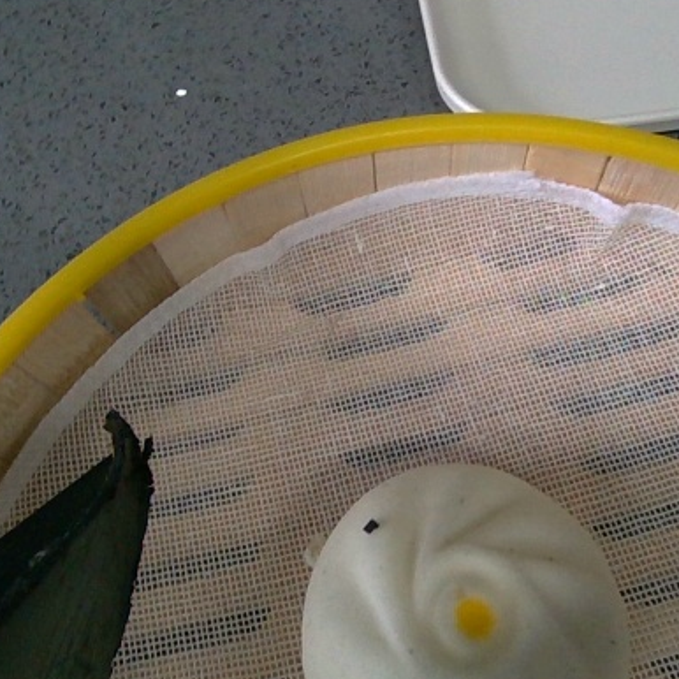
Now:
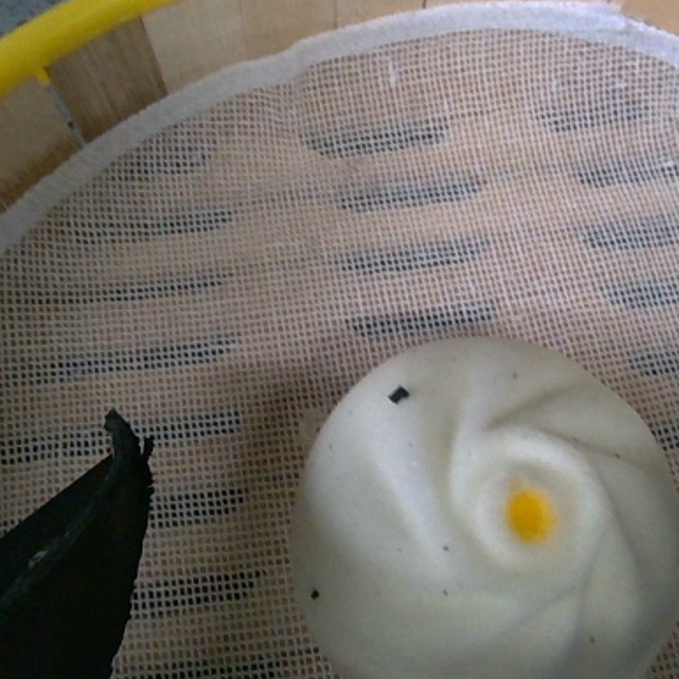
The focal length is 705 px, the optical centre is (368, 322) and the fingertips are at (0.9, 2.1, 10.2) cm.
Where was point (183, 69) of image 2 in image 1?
[189, 267]
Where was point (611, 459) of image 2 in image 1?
[544, 563]
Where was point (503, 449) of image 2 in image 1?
[452, 565]
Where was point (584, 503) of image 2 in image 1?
[518, 604]
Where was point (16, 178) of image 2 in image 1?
[67, 373]
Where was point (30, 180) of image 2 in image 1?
[78, 372]
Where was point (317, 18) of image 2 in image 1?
[291, 213]
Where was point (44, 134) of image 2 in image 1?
[86, 336]
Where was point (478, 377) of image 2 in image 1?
[433, 505]
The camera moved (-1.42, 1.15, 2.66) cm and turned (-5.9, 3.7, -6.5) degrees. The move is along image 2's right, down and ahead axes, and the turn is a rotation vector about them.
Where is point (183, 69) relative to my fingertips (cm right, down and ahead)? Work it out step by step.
In image 1: (189, 267)
Lens distortion: small
Corrected for the turn = (189, 267) rotated by (5.9, -3.7, 6.5) degrees = (148, 168)
Parallax in y = 168 − 69 = 99 px
Pixels from centre = 168 − 322 = -154 px
Depth = (focal length × move down − pixels from centre × move ahead) ÷ parallax = (705 × 1.15 − (-154) × 2.66) ÷ 99 = (810.75 − (-409.64)) ÷ 99 = 1220.39 ÷ 99 = 12.3 cm
Right of the camera = (x − centre x) × depth ÷ focal length = (183 − 368) × 12.3 ÷ 705 = -3.2 cm
Down from the camera = (y − centre y) × depth ÷ focal length = (69 − 322) × 12.3 ÷ 705 = -4.4 cm
Offset = (right, down, depth) − fingertips = (-3.2, -4.4, 12.3) − (0.9, 2.1, 10.2) = (-4.1, -6.5, 2.1) cm
Between the fingers? no
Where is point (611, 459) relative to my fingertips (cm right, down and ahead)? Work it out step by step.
In image 1: (544, 563)
Lens distortion: small
Corrected for the turn = (544, 563) rotated by (5.9, -3.7, 6.5) degrees = (469, 497)
Parallax in x = 469 − 611 = -142 px
Pixels from centre = 469 − 368 = 101 px
Depth = (focal length × move right − pixels from centre × move ahead) ÷ parallax = (705 × (-1.42) − 101 × 2.66) ÷ (-142) = (-1001.1 − 268.66) ÷ (-142) = -1269.76 ÷ (-142) = 8.9 cm
Right of the camera = (x − centre x) × depth ÷ focal length = (611 − 368) × 8.9 ÷ 705 = 3.1 cm
Down from the camera = (y − centre y) × depth ÷ focal length = (459 − 322) × 8.9 ÷ 705 = 1.7 cm
Offset = (right, down, depth) − fingertips = (3.1, 1.7, 8.9) − (0.9, 2.1, 10.2) = (2.2, -0.4, -1.3) cm
Between the fingers? maybe
